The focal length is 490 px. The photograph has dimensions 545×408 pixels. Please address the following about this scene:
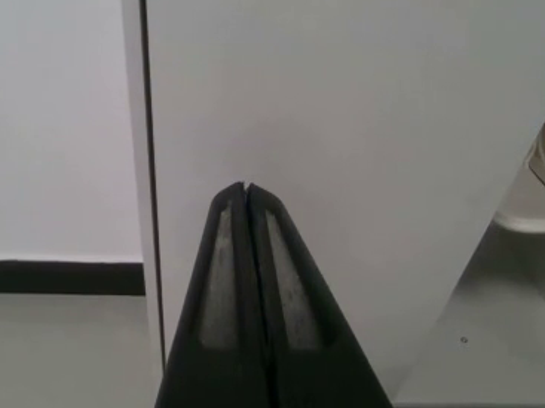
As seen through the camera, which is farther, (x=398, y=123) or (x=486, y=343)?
(x=486, y=343)

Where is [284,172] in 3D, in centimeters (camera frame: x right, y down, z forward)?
(0.7, -2.1, 34.2)

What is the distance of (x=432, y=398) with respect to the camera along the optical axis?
0.61 metres

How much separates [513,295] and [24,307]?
29.79 inches

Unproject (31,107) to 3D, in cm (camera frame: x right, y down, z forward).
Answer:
(-30.9, -12.5, 59.9)

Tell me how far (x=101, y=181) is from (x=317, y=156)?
43.8 centimetres

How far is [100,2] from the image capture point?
53.3 cm

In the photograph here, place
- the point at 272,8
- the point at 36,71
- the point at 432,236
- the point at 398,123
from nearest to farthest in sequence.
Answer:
the point at 272,8, the point at 398,123, the point at 432,236, the point at 36,71

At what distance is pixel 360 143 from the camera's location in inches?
13.28

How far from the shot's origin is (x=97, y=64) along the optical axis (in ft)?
1.89

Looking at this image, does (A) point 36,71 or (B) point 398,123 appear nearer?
(B) point 398,123

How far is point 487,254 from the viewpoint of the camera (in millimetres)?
789

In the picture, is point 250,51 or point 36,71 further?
point 36,71

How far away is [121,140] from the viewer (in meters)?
0.64

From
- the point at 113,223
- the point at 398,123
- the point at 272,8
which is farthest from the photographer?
the point at 113,223

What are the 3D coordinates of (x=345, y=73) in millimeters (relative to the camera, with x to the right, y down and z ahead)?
(42, -77, 303)

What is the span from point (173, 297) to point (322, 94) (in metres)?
0.21

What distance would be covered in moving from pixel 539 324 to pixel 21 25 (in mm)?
763

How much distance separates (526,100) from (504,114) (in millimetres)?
15

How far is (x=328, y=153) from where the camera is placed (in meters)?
0.34

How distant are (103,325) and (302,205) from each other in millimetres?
545

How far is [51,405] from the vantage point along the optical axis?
0.67m

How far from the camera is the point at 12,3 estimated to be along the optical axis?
0.52 metres
